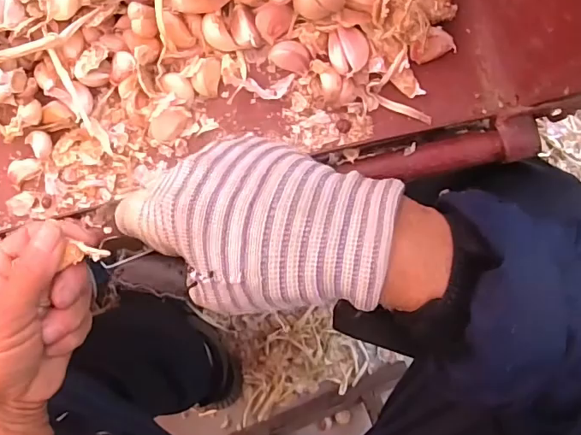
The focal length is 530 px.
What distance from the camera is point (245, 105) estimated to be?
31.9 cm

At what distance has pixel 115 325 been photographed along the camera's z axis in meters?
0.542

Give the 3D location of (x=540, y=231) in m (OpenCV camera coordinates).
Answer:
(0.122, 0.005, 0.232)

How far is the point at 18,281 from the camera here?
237mm

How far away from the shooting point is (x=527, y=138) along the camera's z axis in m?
0.290

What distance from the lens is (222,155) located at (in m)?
0.238

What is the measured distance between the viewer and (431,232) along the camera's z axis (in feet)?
0.749

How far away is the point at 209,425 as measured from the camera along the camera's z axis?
0.760 metres

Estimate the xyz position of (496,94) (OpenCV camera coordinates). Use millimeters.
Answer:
(132, -73, 303)

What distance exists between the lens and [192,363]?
63.2 centimetres

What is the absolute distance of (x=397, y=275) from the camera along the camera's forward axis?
219 millimetres
